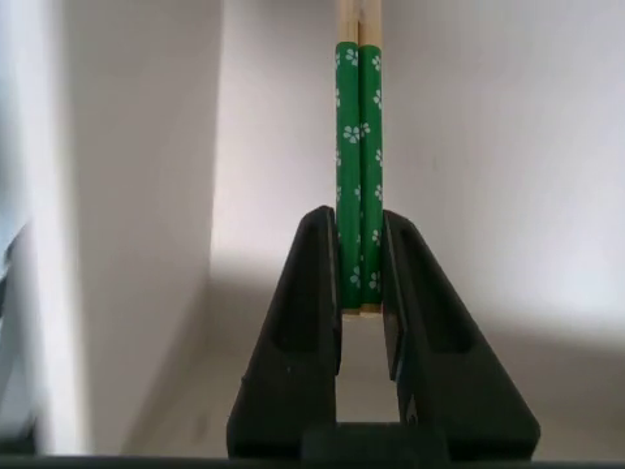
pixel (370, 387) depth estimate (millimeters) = 267
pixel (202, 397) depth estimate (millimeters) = 251
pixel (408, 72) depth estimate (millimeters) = 248
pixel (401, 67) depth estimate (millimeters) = 247
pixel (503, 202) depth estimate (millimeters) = 261
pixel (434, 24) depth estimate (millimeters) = 240
